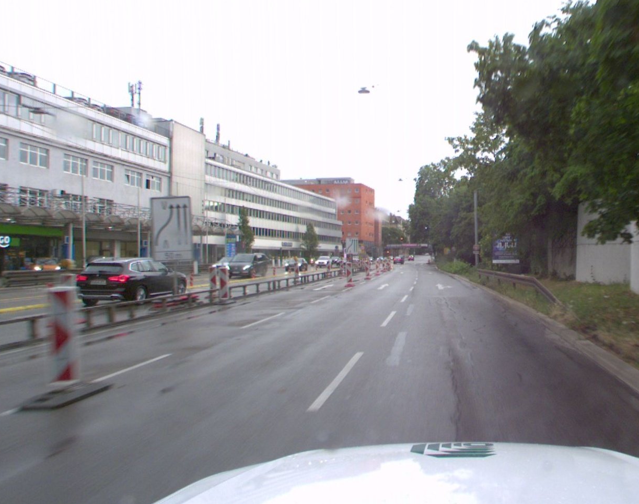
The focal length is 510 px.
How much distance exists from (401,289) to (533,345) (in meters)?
15.2

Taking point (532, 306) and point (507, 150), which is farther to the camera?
point (507, 150)

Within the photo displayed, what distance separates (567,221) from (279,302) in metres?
11.8

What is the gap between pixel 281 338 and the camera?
9898 mm

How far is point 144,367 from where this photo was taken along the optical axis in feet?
25.9

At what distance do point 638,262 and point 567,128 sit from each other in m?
4.55

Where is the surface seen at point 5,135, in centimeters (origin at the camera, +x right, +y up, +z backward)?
(-2534, 979, -5099)

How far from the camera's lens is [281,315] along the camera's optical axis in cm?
1390

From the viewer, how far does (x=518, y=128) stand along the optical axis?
9683 millimetres

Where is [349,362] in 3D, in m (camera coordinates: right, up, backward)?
(0.50, -1.56, -7.32)

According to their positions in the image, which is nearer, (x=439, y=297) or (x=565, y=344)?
(x=565, y=344)

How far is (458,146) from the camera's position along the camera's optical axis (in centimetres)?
2154

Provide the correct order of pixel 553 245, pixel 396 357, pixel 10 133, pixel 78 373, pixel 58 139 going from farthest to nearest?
pixel 58 139
pixel 10 133
pixel 553 245
pixel 396 357
pixel 78 373

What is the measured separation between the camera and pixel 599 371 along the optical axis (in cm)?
607

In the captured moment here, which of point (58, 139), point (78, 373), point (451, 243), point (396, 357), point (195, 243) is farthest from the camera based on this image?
point (451, 243)

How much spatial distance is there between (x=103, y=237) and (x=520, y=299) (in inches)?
2134

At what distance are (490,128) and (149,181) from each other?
72561 millimetres

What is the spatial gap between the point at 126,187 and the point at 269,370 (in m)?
61.7

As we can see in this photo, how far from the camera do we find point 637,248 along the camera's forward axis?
38.2 ft

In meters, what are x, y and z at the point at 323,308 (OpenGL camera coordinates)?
(0.29, -1.63, -15.18)

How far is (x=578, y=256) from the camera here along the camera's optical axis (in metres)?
16.6

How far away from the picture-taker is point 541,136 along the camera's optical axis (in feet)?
30.2
